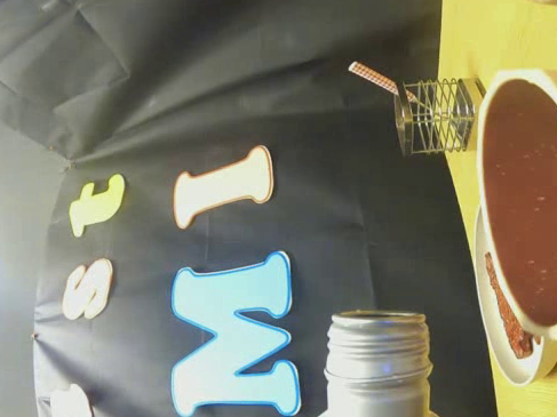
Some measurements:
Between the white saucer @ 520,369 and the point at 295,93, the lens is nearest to the white saucer @ 520,369.
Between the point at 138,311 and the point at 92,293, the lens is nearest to the point at 138,311.
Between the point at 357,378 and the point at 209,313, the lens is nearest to the point at 357,378.
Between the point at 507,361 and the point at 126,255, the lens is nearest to the point at 507,361.
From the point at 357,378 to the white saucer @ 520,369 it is 0.256 m.
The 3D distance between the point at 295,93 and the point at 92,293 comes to 0.803 m.
